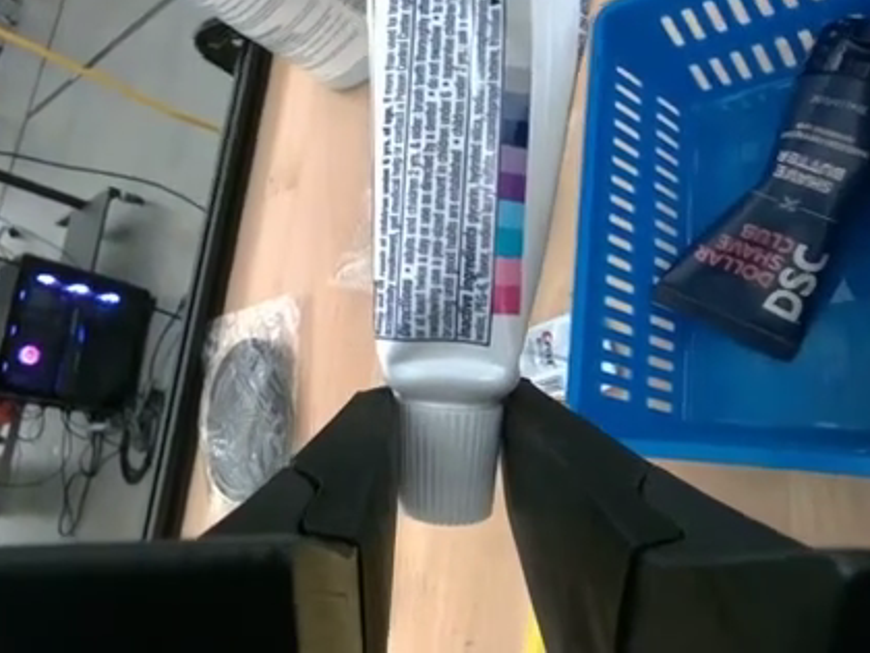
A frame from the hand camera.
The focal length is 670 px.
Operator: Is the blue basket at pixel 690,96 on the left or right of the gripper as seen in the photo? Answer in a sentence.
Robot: With respect to the fingers, the blue basket at pixel 690,96 is located on the right.
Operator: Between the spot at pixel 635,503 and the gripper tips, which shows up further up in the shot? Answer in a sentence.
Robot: The gripper tips are further up in the shot.
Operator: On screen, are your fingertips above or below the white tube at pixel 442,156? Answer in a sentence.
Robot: In the picture, the fingertips are below the white tube at pixel 442,156.
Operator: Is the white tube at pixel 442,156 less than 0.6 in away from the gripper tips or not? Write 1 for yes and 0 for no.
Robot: 0
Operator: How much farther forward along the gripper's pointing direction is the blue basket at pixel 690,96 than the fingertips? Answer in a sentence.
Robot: The blue basket at pixel 690,96 lies ahead of the gripper tips, along the gripper axis, by 163 mm.
